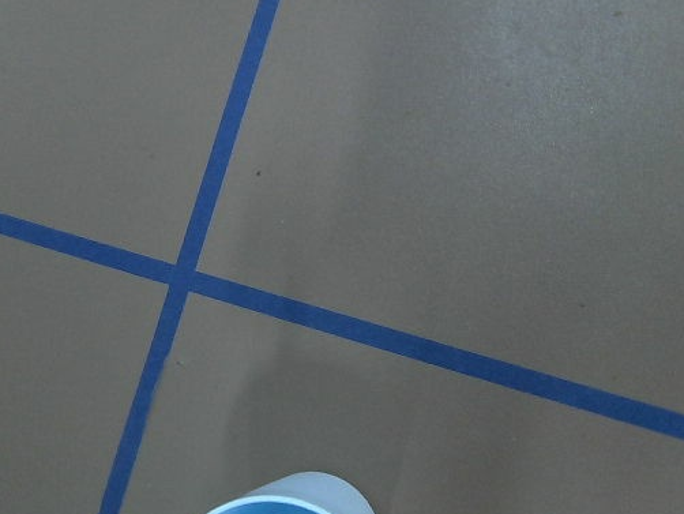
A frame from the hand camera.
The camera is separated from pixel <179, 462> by 28.5 centimeters.
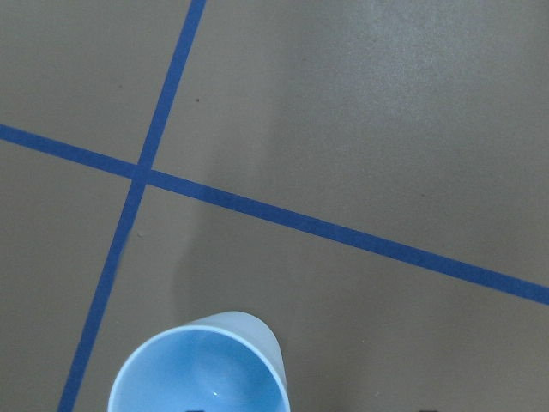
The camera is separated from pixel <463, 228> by 24.0 centimeters.
